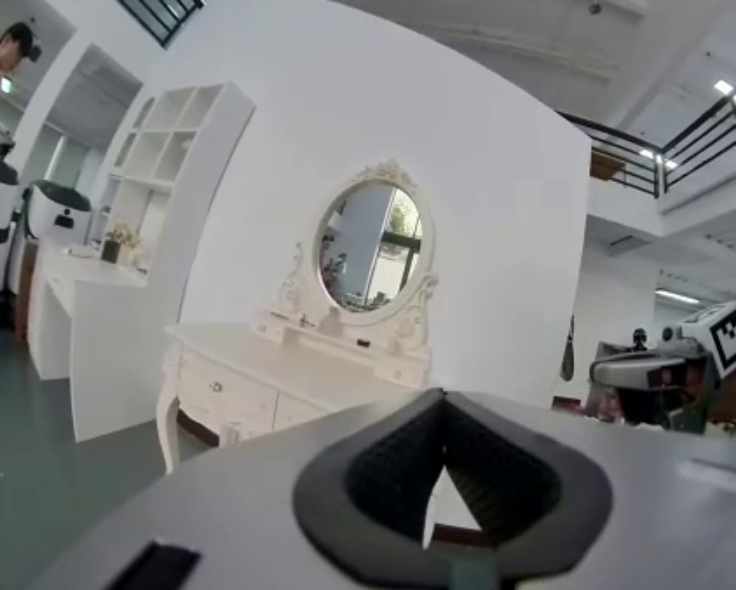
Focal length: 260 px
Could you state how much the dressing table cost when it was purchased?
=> The purchase price of the dressing table cannot be determined from the photo.
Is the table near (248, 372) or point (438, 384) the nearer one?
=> the table near (248, 372)
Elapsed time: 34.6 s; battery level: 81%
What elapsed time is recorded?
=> The recorded elapsed time is 34.6 s.
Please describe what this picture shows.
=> The picture shows a robot gripper in the foreground facing an ornate cream dressing table with an oval mirror, set against a white partition in a large indoor space with white shelving, robotic equipment and a black-railed upper level.
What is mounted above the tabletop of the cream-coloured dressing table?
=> An oval mirror in an ornate frame stands above the tabletop of the dressing table.
